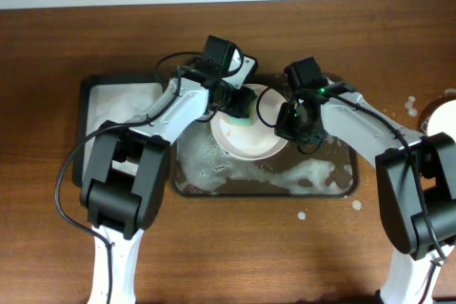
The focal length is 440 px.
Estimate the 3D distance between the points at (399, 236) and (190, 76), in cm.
39.4
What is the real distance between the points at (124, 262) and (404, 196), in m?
0.38
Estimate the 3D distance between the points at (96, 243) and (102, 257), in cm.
2.3
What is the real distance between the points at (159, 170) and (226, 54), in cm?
32.5
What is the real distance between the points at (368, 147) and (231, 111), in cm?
37.0
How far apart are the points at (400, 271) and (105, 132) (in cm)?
43.9
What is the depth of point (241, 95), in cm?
88.1
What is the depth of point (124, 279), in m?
0.63
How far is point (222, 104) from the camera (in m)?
0.85
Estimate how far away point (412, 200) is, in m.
0.49
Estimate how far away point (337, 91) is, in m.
0.68
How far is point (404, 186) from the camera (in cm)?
49.3
